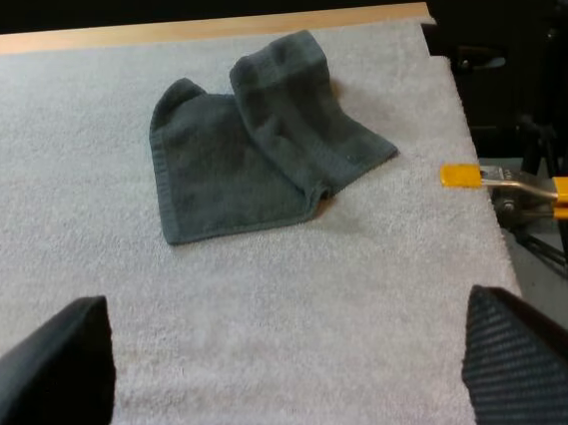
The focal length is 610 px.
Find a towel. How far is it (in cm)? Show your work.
Pixel: (250, 161)
Edges: (156, 185), (340, 109)
Apparent size = sqrt((340 - 156)**2 + (185 - 109)**2) = 199 px
Physical size ~ 19.9 cm
Depth = focal length * physical size / apparent size = 610 * 19.9 / 199 = 61.0 cm
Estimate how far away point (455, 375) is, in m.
0.416
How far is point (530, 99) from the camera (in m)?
1.166
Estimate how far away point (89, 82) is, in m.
0.746
